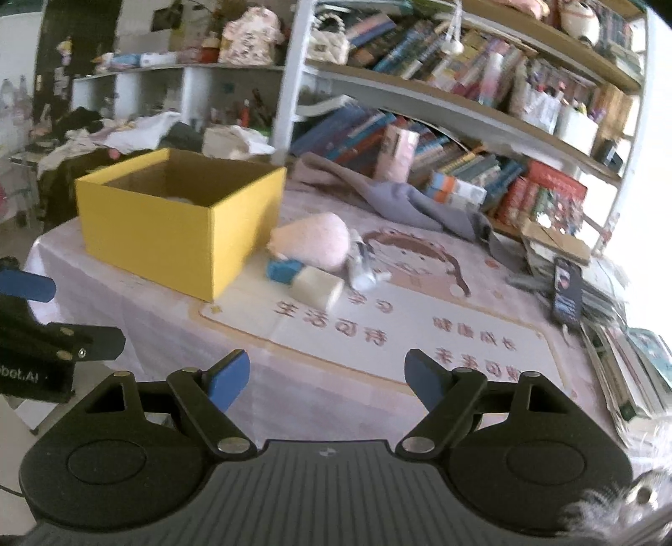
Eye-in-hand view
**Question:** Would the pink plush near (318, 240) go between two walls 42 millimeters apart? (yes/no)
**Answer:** no

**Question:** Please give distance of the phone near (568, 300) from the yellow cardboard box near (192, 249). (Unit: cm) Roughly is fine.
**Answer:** about 63 centimeters

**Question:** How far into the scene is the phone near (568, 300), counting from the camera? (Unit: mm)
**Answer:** about 465 millimeters

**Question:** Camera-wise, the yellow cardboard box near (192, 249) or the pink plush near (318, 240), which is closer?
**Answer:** the yellow cardboard box

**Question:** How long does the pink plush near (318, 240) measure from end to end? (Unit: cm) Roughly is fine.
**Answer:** about 10 centimeters

